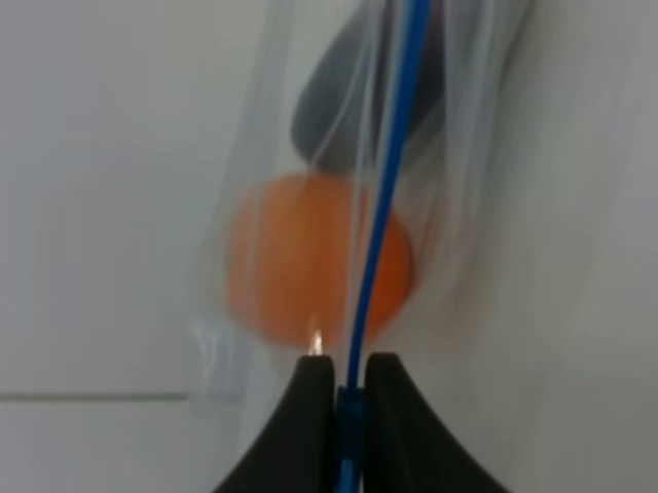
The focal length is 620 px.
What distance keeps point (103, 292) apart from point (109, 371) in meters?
0.048

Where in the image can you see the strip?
[382,205]

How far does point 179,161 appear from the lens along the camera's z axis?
1.208 ft

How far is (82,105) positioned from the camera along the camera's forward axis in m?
0.379

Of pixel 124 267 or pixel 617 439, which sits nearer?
pixel 617 439

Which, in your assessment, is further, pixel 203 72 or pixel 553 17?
pixel 203 72

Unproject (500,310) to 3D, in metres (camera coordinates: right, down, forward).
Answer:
(0.064, 0.025, 0.232)

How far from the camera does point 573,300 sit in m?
0.203

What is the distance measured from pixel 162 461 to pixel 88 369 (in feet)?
0.232

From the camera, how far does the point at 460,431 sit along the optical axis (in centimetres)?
24.8

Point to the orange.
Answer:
[309,268]

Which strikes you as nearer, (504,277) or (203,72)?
(504,277)

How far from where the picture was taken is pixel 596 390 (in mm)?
192

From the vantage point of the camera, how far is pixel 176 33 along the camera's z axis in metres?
0.367

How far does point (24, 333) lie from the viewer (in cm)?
37.8

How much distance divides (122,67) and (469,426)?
28.3 cm

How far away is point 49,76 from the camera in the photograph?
0.379 metres

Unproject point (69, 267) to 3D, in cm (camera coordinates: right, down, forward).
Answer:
(-15.4, 1.5, 37.6)

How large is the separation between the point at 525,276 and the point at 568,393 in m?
0.042
